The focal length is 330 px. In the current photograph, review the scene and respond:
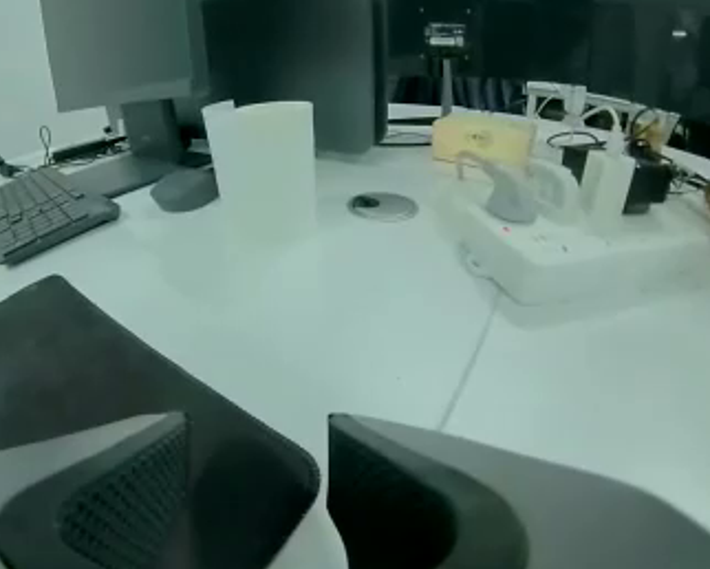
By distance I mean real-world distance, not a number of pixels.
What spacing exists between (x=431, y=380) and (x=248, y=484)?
92 mm

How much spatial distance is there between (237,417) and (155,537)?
5.8cm

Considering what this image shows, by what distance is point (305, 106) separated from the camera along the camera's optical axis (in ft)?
0.69

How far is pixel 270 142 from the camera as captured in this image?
0.22 m

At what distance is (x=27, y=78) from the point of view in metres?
0.84

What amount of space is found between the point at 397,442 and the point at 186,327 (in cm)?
13.3

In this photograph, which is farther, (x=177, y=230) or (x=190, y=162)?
(x=190, y=162)

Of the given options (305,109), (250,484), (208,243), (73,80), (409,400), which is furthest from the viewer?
(73,80)

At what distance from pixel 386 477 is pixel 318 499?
38 mm

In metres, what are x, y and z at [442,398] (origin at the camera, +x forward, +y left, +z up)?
(0.151, -0.040, -0.050)

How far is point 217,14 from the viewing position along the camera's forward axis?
35.9 cm

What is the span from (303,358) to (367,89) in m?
0.32

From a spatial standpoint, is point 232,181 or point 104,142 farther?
point 104,142

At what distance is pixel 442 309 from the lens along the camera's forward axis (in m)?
0.20

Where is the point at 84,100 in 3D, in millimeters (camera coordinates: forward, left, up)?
(344, 392, 284)

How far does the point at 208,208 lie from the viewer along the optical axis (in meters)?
0.30

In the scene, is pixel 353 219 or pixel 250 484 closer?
pixel 250 484

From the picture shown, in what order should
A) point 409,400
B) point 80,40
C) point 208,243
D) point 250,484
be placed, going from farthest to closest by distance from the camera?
point 80,40 → point 208,243 → point 409,400 → point 250,484

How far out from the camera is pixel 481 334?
18.7 cm

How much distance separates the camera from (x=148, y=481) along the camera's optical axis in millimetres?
74

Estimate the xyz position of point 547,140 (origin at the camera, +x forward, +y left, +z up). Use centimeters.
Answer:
(55.7, -35.4, 24.2)

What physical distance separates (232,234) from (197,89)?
5.17 inches

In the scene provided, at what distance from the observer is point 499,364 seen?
0.554ft
